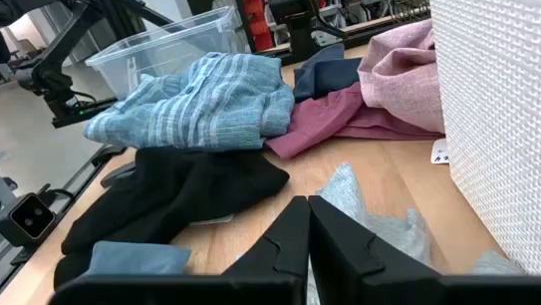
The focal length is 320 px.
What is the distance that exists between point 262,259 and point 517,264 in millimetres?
191

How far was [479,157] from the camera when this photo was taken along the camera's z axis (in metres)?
0.19

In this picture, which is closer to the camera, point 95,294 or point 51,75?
point 95,294

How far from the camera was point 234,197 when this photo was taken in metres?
0.33

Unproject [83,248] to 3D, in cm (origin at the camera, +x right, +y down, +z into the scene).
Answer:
(-19.8, 10.2, 33.9)

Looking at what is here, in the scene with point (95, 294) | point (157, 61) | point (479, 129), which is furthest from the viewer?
point (157, 61)

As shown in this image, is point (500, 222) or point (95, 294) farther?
point (500, 222)

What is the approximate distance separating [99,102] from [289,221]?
892mm

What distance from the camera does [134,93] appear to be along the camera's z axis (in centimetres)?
47.8

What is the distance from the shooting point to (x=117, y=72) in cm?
55.6

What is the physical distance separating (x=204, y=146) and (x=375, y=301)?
389 millimetres

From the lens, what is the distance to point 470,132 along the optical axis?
195 millimetres

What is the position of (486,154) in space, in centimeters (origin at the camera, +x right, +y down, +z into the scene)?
(12.5, 0.1, 18.2)

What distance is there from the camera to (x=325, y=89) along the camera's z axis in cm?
48.0

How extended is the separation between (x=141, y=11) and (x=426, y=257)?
69.1 cm

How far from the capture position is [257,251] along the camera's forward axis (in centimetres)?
6.7

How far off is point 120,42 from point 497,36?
2.221ft

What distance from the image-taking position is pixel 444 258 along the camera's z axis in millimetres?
219

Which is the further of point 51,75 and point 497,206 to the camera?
point 51,75

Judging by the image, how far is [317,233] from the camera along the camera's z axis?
0.08 metres

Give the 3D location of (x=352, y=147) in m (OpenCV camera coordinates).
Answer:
(0.091, -0.006, 0.358)

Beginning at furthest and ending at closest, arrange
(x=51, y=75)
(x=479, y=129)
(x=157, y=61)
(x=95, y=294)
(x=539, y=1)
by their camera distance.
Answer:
(x=51, y=75), (x=157, y=61), (x=479, y=129), (x=539, y=1), (x=95, y=294)

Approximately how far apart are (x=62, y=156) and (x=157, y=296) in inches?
123.98
